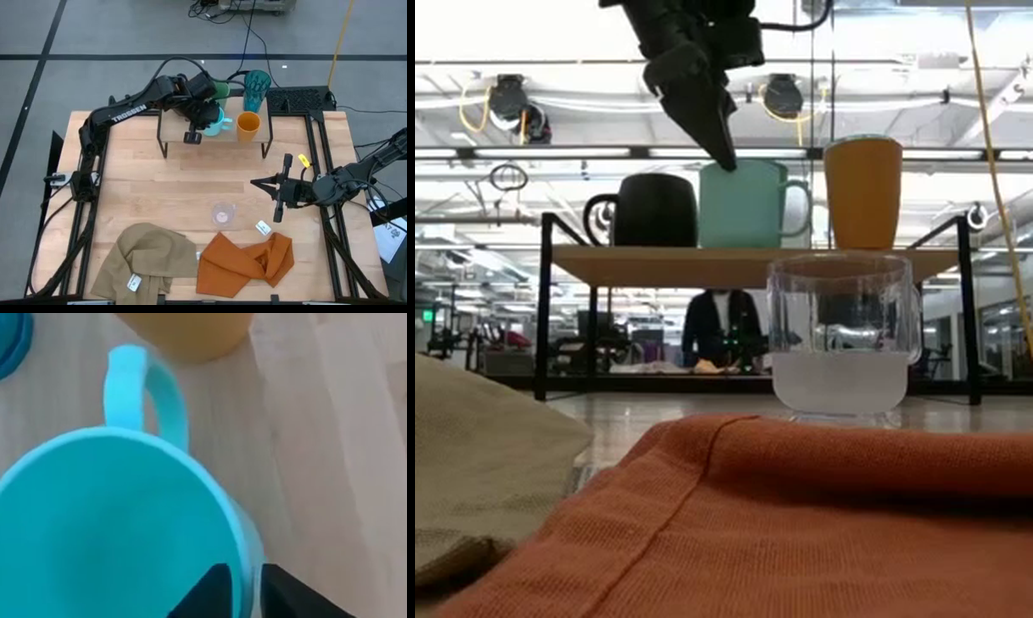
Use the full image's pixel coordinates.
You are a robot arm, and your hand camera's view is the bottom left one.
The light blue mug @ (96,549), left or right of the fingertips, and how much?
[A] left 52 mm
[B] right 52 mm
A
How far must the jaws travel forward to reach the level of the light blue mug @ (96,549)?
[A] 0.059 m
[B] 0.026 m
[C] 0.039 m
C
